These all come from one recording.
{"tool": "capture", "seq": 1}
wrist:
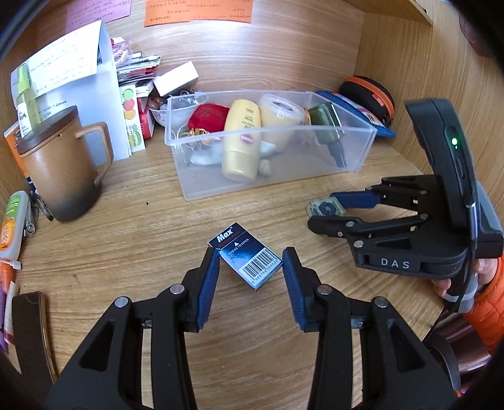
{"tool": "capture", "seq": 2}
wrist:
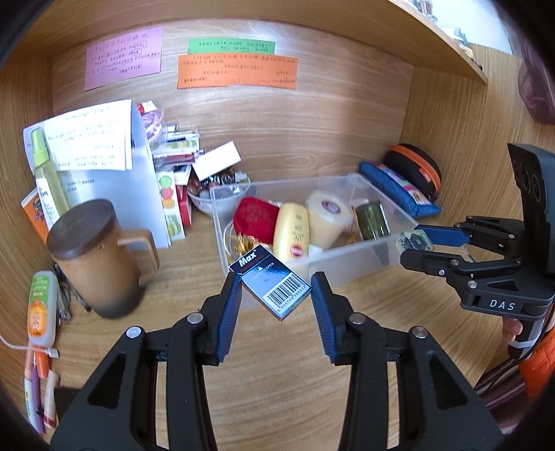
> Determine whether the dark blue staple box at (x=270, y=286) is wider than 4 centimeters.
no
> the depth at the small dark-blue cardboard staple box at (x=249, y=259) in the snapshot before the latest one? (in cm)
about 12.1 centimeters
